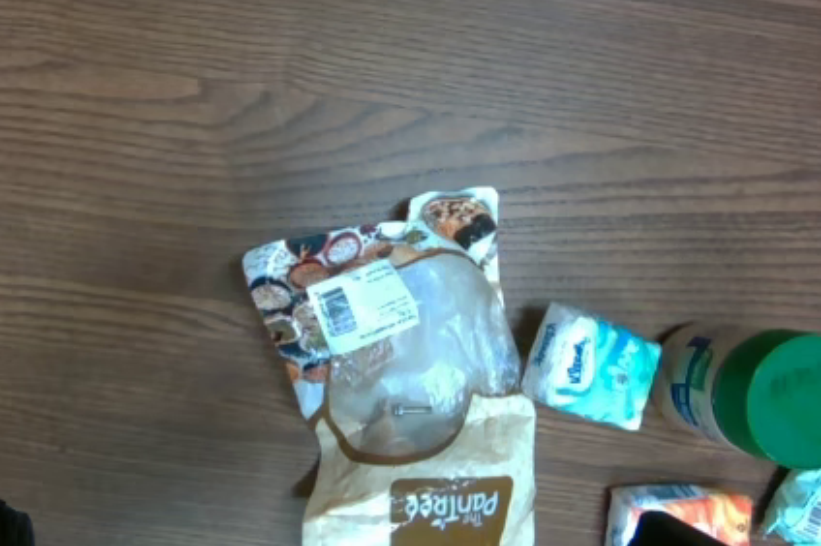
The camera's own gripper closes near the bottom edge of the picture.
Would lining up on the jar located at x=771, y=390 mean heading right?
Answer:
Yep.
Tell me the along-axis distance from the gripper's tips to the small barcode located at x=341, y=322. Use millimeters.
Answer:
211
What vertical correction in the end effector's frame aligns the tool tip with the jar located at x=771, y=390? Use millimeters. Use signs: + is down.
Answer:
89
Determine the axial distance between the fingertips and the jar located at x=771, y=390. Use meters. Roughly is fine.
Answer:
0.18
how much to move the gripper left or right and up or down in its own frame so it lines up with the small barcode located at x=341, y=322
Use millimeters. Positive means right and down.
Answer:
9, 70
